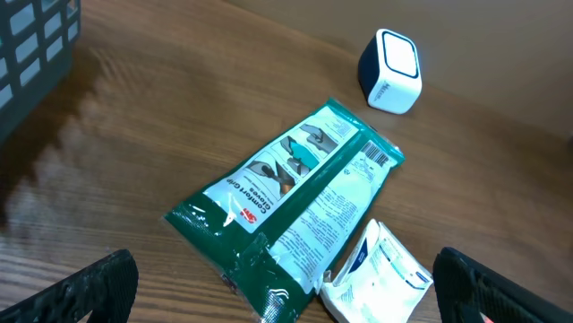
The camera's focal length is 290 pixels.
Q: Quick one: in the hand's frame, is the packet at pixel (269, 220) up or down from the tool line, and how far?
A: 0.094 metres down
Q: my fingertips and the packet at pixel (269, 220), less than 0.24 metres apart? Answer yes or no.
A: yes
